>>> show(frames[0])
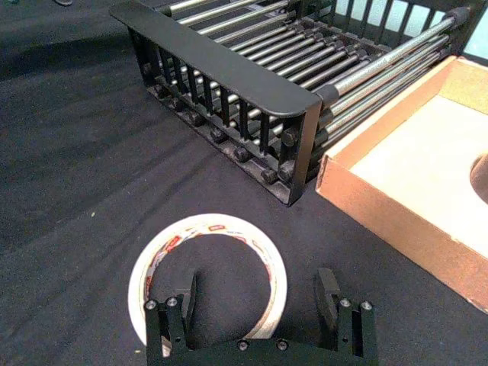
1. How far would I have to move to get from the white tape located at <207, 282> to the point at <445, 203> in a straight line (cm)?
18.0 centimeters.
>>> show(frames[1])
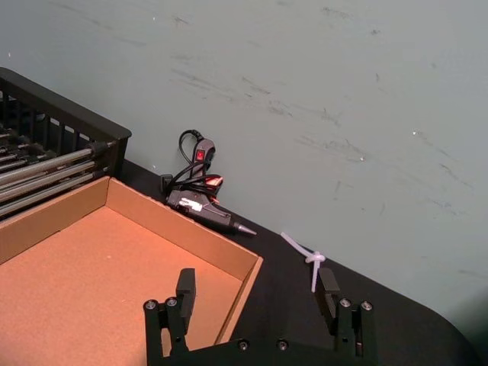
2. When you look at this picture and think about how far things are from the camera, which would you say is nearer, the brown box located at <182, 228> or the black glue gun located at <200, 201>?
The brown box.
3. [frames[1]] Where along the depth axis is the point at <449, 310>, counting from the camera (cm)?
40.3 centimeters.
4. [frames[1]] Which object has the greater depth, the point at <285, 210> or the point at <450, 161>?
The point at <285, 210>.
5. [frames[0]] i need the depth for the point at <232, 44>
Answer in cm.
36.8 centimeters.
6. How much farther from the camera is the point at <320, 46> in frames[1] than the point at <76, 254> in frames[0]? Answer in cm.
13.3 centimeters.
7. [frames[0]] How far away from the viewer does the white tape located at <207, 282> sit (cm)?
18.6 centimeters.
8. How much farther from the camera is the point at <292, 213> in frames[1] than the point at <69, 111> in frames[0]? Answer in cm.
11.1 centimeters.
